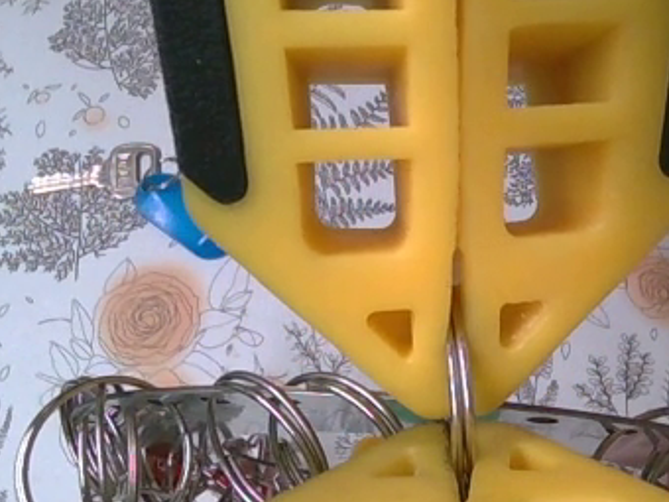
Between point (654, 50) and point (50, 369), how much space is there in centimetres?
28.4

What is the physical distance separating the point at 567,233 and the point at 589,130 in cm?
1.1

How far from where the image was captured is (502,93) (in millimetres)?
71

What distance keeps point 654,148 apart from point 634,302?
0.249 m

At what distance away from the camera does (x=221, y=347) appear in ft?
1.012

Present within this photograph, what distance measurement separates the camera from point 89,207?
1.096ft

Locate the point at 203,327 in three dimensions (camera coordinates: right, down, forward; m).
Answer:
(-0.049, 0.029, 0.312)

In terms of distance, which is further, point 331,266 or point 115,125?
point 115,125

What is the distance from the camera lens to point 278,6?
0.222ft

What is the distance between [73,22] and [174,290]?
145mm

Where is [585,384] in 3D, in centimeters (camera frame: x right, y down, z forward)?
(9.7, 5.2, 29.2)

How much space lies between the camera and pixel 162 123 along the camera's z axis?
13.66 inches

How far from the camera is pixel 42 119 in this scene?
35.2 cm

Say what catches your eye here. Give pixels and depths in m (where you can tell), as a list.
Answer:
- blue-headed key (172,221): 0.324 m
- keyring (457,384)

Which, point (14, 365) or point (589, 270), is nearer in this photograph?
point (589, 270)

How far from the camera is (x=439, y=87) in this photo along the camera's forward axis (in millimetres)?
70

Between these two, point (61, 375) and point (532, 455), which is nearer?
point (532, 455)

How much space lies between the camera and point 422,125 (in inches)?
2.83
